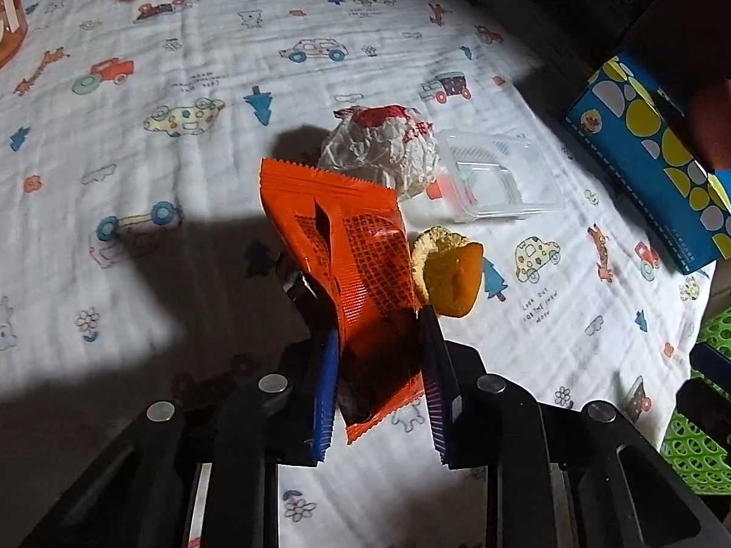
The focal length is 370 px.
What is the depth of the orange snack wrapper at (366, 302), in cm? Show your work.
Real span: about 8.4 cm
Edge pixels: (318, 169), (403, 404)
Span in pixels = sqrt((403 - 318)^2 + (404 - 169)^2) = 250 px
Distance = focal length * real span / span in pixels = 370 * 8.4 / 250 = 12.4 cm
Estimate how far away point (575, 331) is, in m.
0.207
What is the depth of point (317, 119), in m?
0.221
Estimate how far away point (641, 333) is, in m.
0.223
